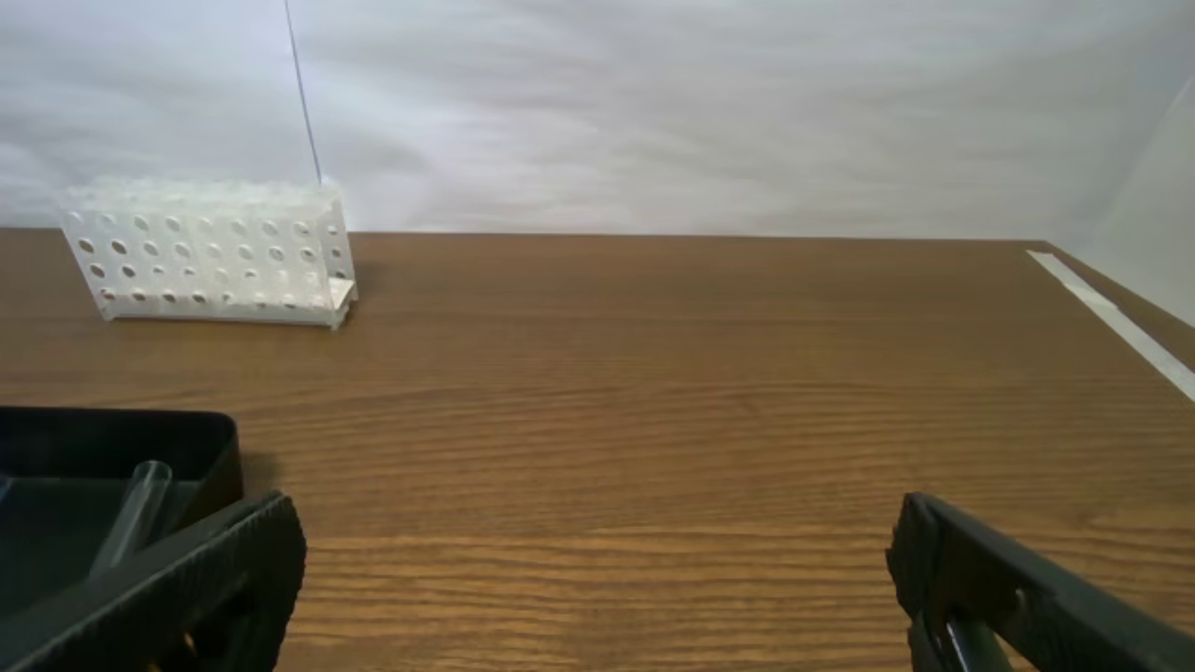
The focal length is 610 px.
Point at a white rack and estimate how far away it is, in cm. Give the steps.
Location: (196, 251)
Edge pixels: (205, 318), (211, 182)
Size in the image = sqrt((211 - 205)**2 + (318 - 182)**2) = 136 px
Actual size ~ 10.0 cm
Distance from the camera = focal length * actual size / size in the image = 610 * 10.0 / 136 = 44.9 cm
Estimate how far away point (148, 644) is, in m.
0.067
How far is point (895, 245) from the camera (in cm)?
64.1
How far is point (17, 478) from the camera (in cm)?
31.9
